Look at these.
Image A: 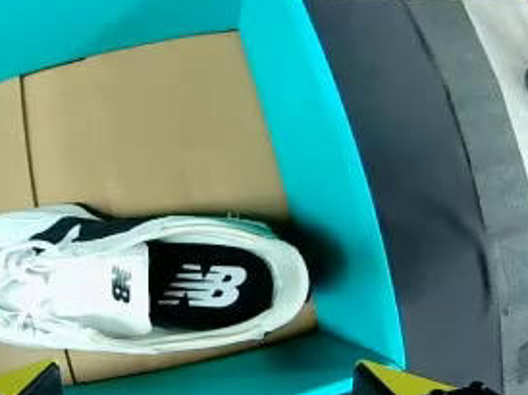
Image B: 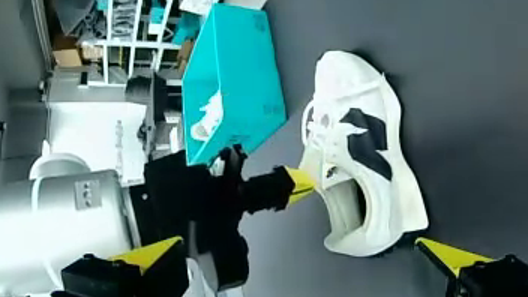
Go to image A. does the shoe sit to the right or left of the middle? left
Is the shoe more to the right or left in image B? right
